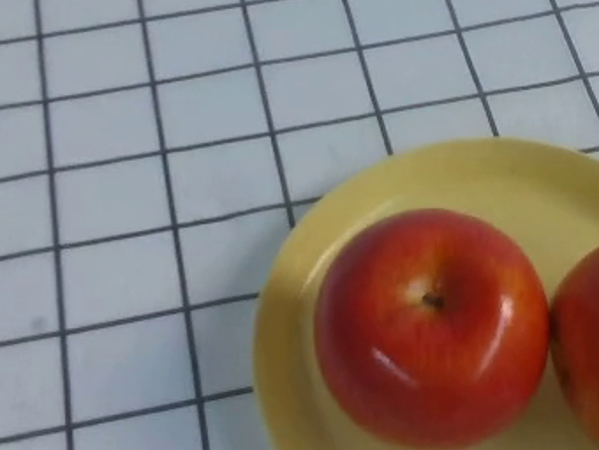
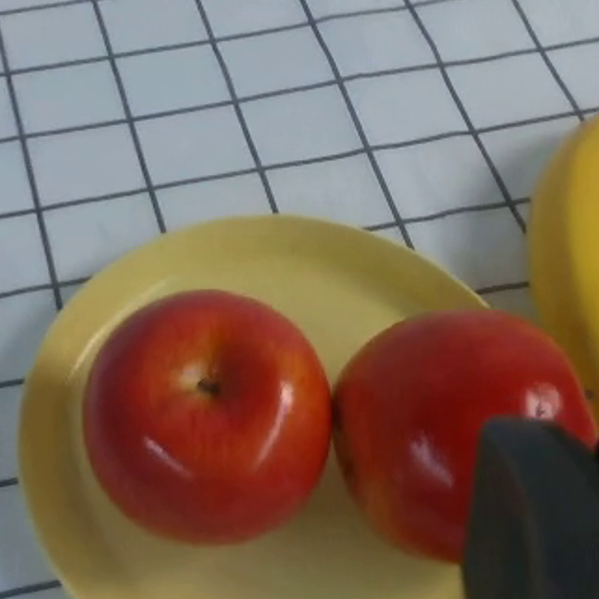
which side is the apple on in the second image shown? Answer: left
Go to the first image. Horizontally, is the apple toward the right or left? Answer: right
